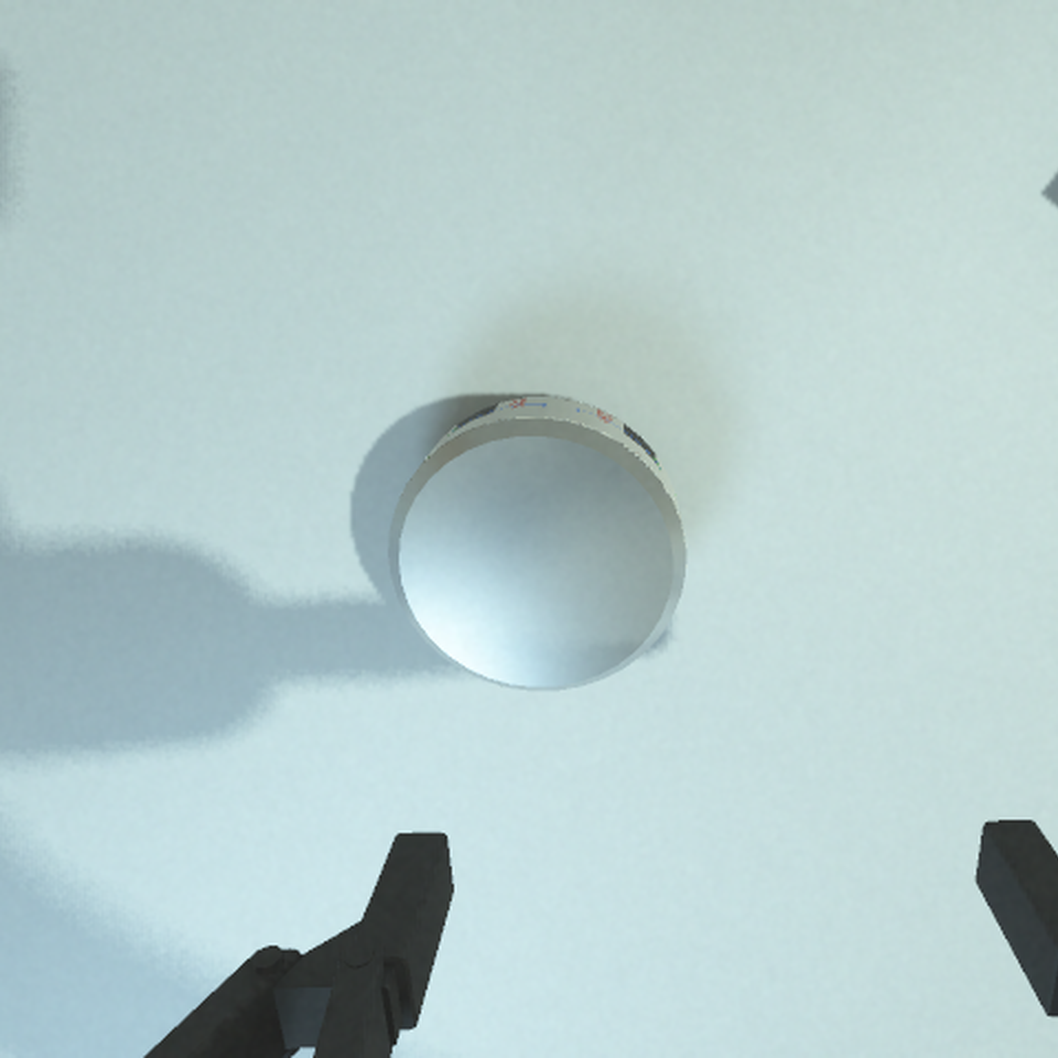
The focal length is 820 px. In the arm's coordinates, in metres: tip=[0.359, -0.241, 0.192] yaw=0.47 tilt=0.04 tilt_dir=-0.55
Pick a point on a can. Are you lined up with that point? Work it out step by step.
Can: pixel (538, 545)
Spot straight below the gripper: (676, 603)
Gap right in the image ≈ -0.041 m
Gap up in the image ≈ 0.036 m
Image right, in the arm's axes = (cos(yaw), sin(yaw)) = (cos(0.47), sin(0.47)) = (0.892, 0.453)
Image up, in the arm's axes = (-sin(yaw), cos(yaw)) = (-0.453, 0.892)
Move = gap right × image right + gap up × image up = -0.041 × (0.892, 0.453) + 0.036 × (-0.453, 0.892) = (-0.053, 0.014) m
New position = tip + move = (0.359, -0.241) + (-0.053, 0.014) = (0.306, -0.227) m
Distance to move = √((-0.053)² + 0.014²) = 0.055 m
Lined up (within 0.02 m)? 0.055 ≥ 0.02, so no
